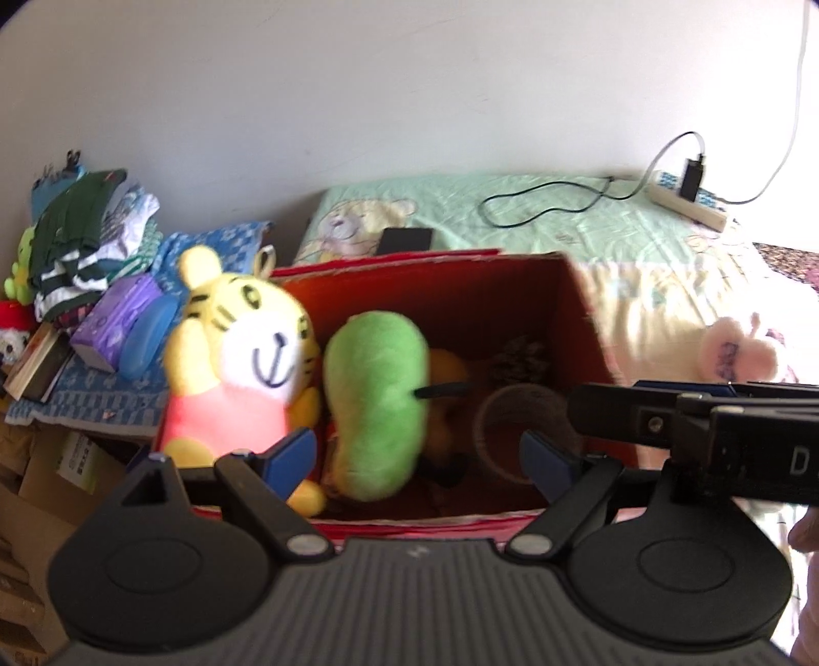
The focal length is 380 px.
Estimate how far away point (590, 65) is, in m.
0.456
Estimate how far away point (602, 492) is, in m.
0.075
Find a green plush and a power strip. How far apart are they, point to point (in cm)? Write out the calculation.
Green plush: pixel (376, 359), depth ~ 24.3 cm
Power strip: pixel (715, 218), depth ~ 49.1 cm
Offset in the image plane ~ 57.5 cm
Depth offset = 49.1 - 24.3 = 24.8 cm
Total distance = sqrt(offset in the image plane**2 + depth offset**2) = sqrt(57.5**2 + 24.8**2) = 62.6 cm
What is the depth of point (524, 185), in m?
0.595
